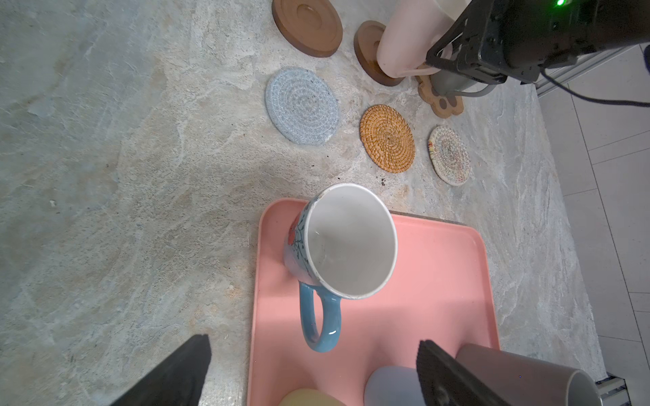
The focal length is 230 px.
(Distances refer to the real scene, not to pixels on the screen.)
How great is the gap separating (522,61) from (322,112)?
207 mm

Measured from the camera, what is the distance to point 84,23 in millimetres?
224

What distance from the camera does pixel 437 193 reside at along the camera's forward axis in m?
0.387

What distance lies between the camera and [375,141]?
0.345m

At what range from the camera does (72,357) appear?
17.4cm

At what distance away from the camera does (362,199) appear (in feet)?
0.626

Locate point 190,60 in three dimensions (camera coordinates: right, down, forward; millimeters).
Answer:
(-140, -165, 260)

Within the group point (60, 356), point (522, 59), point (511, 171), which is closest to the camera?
point (60, 356)

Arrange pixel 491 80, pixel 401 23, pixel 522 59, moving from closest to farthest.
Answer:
pixel 522 59 < pixel 491 80 < pixel 401 23

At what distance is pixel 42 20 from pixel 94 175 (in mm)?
146

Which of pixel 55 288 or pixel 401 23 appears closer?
pixel 55 288

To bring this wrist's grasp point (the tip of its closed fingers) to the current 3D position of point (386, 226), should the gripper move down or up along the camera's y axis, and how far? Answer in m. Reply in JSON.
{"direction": "up", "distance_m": 0.043}

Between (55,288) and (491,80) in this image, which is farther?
(491,80)

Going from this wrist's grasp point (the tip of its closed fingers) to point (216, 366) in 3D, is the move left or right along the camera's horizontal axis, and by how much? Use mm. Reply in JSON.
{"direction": "left", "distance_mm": 88}

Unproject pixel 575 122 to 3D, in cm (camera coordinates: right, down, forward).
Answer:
(70.7, -23.8, 61.9)

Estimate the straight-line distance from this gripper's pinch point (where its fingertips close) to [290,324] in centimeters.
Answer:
16.1

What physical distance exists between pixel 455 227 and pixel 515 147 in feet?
1.111

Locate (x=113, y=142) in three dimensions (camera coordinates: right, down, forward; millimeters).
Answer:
(-187, -64, 214)

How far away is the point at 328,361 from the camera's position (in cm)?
25.1

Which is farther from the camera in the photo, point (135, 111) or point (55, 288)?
point (135, 111)

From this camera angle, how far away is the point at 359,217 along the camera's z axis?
0.680ft

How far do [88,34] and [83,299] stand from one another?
0.235 metres

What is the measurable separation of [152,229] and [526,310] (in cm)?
60.6

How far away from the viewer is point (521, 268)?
0.446 meters

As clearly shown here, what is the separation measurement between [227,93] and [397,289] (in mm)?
318

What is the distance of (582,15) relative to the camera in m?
0.168

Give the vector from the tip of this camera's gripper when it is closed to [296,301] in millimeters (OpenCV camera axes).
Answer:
(-19, 37, 155)
